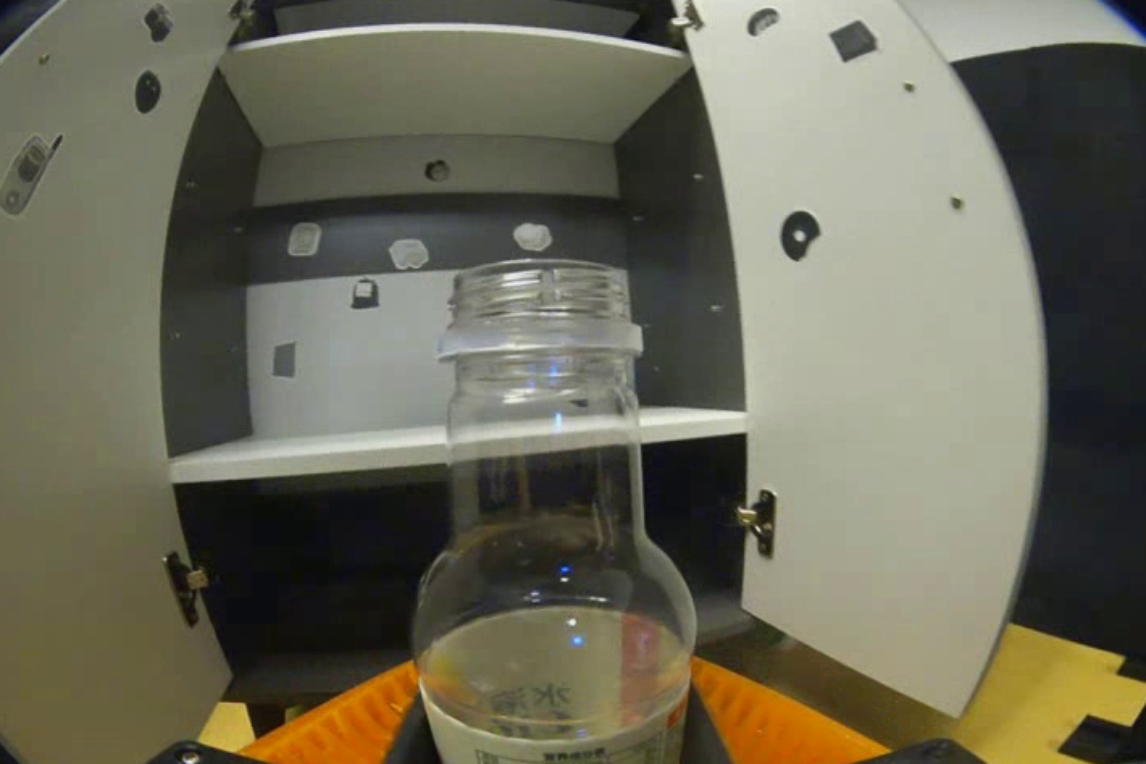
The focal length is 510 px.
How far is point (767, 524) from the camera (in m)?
0.391
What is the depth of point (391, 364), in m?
0.584
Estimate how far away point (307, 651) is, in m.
0.374
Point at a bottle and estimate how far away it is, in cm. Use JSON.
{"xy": [557, 617], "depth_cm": 9.2}
